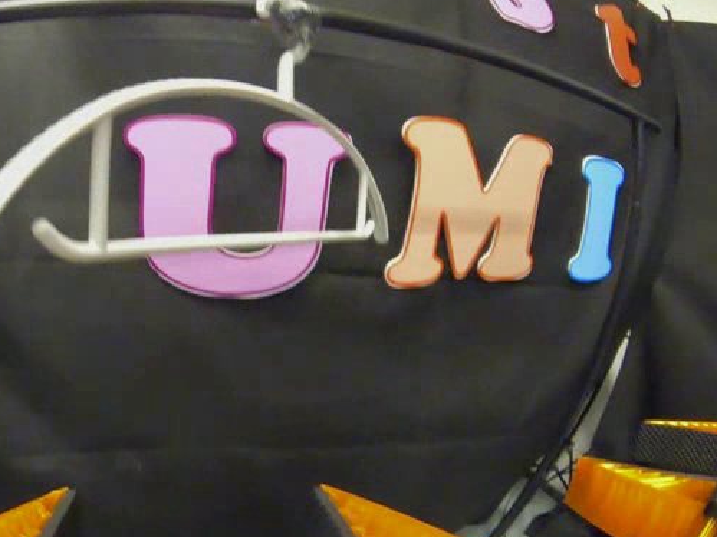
If I drew a straight line from the black rail at pixel (75, 6) to the spot at (516, 122), how long would it be (millimetres)?
681 mm
How far is the black rail at pixel (75, 6) from where the picture was taken (millimetres)?
190 mm
Ranking the spot at (365, 464) and the spot at (131, 361) by distance from the camera, which comes out farther?
the spot at (365, 464)
Tell me how far into the scene the spot at (394, 448) sits, measured from the camera. Use millimetres.
813 mm
Estimate how far from the lens the spot at (441, 203) is. Use millimetres.
671 mm
Which object has the greater depth, the spot at (68, 351) or the spot at (382, 356)?
the spot at (382, 356)
From the viewpoint of this shot, is the spot at (516, 122) under 2000 mm away?
yes
